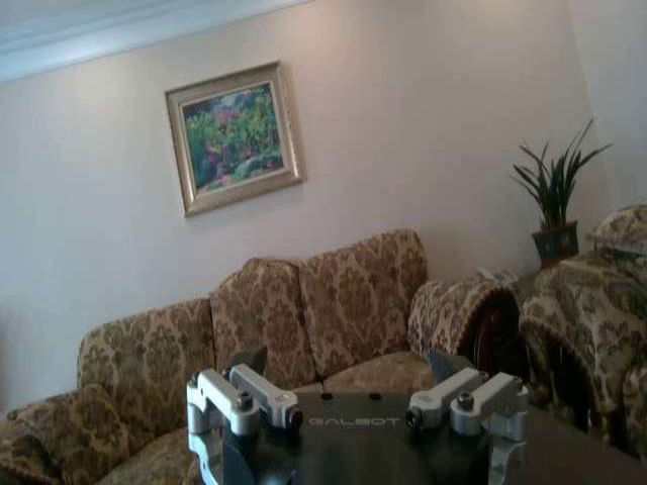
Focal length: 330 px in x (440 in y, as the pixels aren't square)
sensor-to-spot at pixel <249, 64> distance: 2.25 m
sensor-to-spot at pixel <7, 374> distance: 2.03 m
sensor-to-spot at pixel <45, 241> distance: 2.09 m
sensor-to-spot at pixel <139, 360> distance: 1.78 m
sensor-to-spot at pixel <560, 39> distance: 2.38 m
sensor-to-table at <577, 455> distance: 0.58 m
